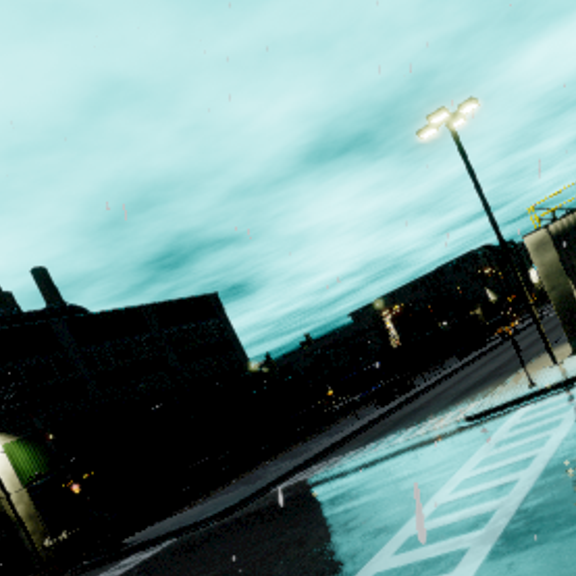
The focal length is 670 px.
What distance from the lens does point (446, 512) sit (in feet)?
38.8

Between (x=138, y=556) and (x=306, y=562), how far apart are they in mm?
17591

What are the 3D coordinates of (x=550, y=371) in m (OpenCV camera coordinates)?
(9.44, 2.96, 22.58)

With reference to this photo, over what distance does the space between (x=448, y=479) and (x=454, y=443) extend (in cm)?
444

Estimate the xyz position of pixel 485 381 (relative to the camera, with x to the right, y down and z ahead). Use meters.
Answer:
(10.06, 4.76, 32.47)

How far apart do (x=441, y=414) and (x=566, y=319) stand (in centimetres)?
684

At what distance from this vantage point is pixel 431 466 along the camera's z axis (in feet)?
55.7

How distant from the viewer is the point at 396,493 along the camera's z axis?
15.7 metres

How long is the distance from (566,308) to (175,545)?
57.8 feet

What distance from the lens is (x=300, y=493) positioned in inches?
942

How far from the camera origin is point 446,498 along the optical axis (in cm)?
1291

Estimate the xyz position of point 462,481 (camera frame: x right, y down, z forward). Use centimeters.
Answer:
(377, 421, 1364)

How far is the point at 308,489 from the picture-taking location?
23950 millimetres

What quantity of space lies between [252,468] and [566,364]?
27.8 m

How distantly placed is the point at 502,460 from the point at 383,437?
51.4 feet

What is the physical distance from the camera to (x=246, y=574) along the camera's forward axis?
587 inches

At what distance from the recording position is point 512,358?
126 feet

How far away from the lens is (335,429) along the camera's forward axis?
163 ft
